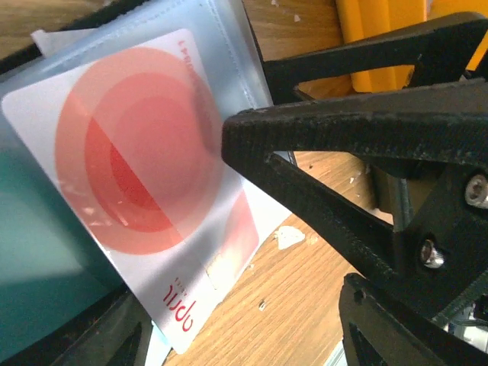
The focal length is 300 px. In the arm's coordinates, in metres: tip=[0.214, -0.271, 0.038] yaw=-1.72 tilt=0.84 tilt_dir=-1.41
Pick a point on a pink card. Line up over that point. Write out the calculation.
Pink card: at (120, 129)
Going straight down, the gripper lands at: (206, 274)
Offset right in the image ~ -0.028 m
Offset up in the image ~ 0.052 m
Image right, in the arm's axes = (cos(yaw), sin(yaw)) = (cos(-1.72), sin(-1.72)) = (-0.149, -0.989)
Image up, in the arm's axes = (-sin(yaw), cos(yaw)) = (0.989, -0.149)
Move = offset right * image right + offset up * image up = -0.028 * (-0.149, -0.989) + 0.052 * (0.989, -0.149) = (0.056, 0.020) m
Target = tip + move = (0.214, -0.271) + (0.056, 0.020) = (0.270, -0.251) m
Distance to move = sqrt(0.056**2 + 0.020**2) = 0.059 m
Lined up already (within 0.02 m)? 0.059 >= 0.02, so no
